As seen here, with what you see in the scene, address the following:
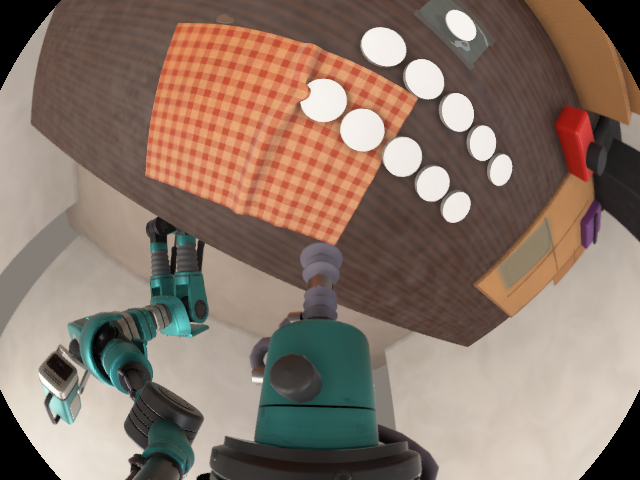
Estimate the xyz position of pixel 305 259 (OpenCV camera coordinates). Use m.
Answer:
(-0.008, 0.011, 0.120)

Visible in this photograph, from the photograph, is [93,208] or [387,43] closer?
[387,43]

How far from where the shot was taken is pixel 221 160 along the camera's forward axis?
0.327 meters

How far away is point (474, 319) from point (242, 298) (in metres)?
1.653

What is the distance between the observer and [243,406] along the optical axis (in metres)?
1.398

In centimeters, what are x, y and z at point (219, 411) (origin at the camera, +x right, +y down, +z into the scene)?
(-85.2, 145.4, 124.6)

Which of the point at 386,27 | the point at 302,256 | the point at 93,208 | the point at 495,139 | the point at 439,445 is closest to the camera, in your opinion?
the point at 302,256

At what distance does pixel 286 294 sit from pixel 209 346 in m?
0.975

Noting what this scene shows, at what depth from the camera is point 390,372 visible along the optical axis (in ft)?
6.281

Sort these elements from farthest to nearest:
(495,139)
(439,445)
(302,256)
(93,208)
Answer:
(93,208) > (439,445) > (495,139) > (302,256)

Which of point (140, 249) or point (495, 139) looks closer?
point (495, 139)

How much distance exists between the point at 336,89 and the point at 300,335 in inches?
12.30

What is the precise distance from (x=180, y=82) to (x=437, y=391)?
2.309 metres

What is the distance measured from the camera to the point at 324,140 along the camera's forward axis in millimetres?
310

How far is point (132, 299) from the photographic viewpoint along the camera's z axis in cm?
143.6

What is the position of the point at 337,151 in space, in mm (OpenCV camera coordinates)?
(28, -142, 320)

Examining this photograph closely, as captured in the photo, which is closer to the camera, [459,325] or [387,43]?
[387,43]

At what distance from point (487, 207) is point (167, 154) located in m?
0.669

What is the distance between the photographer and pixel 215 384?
55.81 inches

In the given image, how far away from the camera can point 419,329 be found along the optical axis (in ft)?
2.048

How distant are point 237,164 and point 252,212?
96 mm

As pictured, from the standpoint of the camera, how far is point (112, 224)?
127.1 cm

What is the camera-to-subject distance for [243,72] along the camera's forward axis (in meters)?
0.242
